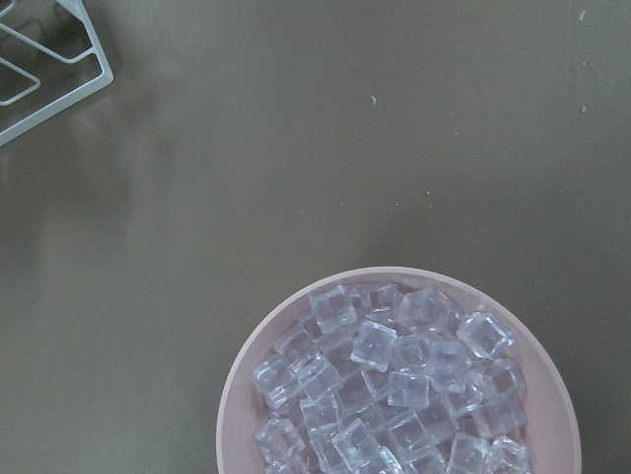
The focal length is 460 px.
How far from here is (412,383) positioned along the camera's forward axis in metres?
0.287

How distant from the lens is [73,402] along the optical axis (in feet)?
1.268

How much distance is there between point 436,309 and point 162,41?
0.316 m

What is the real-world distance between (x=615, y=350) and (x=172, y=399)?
13.35 inches

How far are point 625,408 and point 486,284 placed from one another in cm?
12.8

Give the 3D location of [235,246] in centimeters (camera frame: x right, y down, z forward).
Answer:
(-6.6, 0.5, 37.3)

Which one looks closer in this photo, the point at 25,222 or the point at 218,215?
the point at 218,215

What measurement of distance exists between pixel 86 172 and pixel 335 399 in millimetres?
284

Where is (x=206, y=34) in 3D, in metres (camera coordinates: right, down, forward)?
(-0.092, -0.173, 0.387)

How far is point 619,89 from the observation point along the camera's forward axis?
33.6 cm

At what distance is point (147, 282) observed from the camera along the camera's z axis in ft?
1.255

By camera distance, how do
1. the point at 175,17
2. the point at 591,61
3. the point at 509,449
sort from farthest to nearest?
the point at 175,17 > the point at 591,61 > the point at 509,449

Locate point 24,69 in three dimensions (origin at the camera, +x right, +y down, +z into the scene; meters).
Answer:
(-0.262, -0.152, 0.409)

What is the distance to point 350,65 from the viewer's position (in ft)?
1.204

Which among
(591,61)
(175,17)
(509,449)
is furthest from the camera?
(175,17)

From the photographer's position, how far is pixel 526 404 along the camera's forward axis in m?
0.282

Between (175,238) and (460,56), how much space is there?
27.0cm

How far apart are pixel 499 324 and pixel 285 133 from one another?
0.216 metres

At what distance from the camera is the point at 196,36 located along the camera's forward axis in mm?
388

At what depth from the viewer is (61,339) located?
0.391 m

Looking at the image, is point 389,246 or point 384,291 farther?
point 389,246

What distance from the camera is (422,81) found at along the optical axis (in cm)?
35.8

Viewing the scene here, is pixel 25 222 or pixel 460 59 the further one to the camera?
pixel 25 222
